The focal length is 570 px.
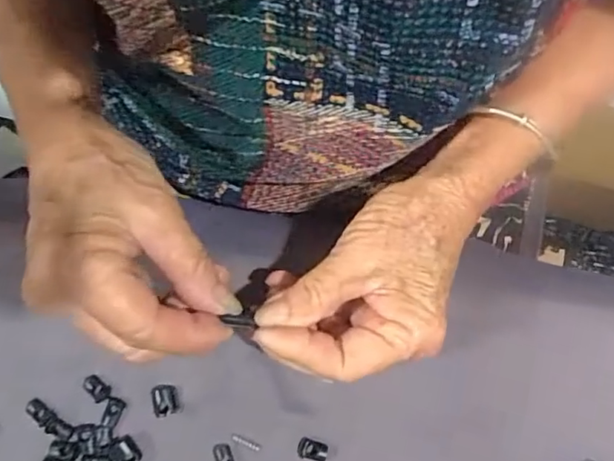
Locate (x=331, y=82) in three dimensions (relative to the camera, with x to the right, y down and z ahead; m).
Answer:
(0.012, -0.073, 0.275)

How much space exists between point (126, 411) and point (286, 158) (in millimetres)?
162

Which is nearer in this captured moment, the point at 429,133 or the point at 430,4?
the point at 430,4

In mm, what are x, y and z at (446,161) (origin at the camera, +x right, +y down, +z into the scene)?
(68, -34, 271)

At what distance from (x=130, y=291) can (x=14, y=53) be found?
12.4 cm

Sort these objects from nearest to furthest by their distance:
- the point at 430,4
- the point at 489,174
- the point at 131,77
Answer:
the point at 430,4, the point at 489,174, the point at 131,77

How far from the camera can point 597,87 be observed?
27.5 centimetres

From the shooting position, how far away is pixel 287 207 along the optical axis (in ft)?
1.157

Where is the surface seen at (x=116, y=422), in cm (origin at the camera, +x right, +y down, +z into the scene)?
(-10.0, 10.1, 31.0)

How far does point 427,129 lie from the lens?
0.273 m

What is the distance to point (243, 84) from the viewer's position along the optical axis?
0.941 feet

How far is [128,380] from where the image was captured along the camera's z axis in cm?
31.9

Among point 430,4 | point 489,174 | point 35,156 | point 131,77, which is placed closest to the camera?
point 430,4

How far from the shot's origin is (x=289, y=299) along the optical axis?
10.43 inches

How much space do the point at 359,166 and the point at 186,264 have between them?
0.376 feet

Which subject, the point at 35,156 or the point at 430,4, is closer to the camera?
the point at 430,4

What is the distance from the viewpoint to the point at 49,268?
212 mm

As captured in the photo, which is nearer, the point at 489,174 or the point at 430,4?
the point at 430,4

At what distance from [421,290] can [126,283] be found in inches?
4.83

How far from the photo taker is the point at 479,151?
0.266 m

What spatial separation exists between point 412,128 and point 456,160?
0.028 meters

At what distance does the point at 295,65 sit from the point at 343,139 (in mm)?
52

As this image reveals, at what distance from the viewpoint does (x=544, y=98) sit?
27.5cm
